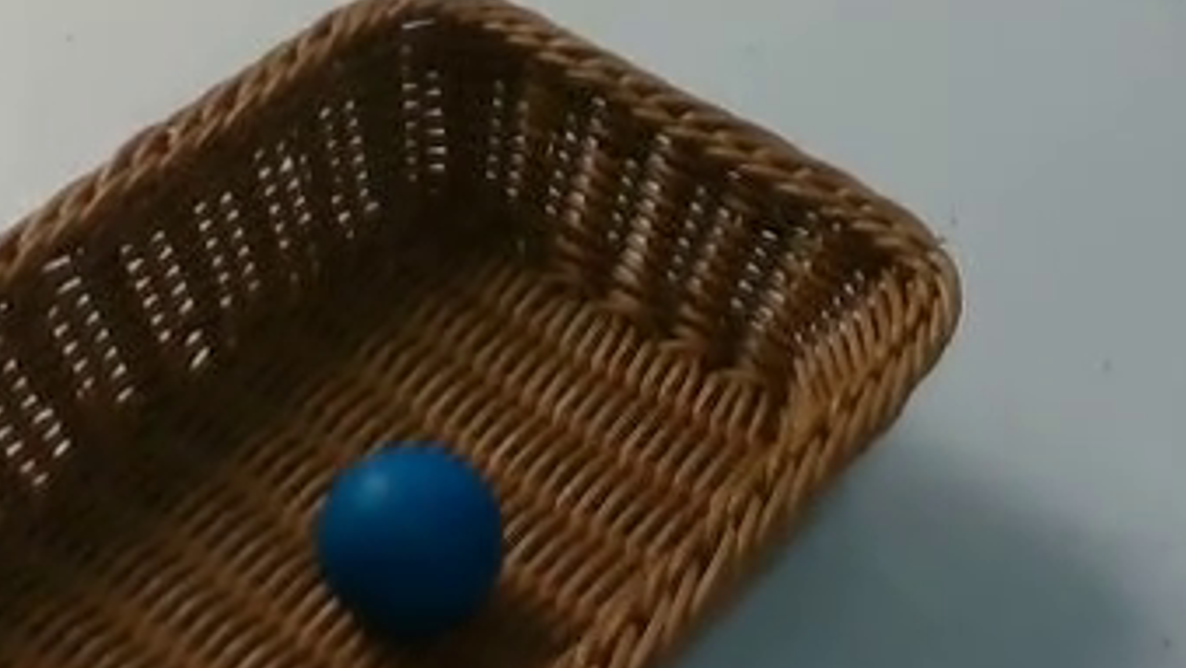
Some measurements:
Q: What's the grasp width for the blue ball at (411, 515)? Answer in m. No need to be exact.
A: around 0.04 m
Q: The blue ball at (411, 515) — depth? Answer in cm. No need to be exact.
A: around 49 cm
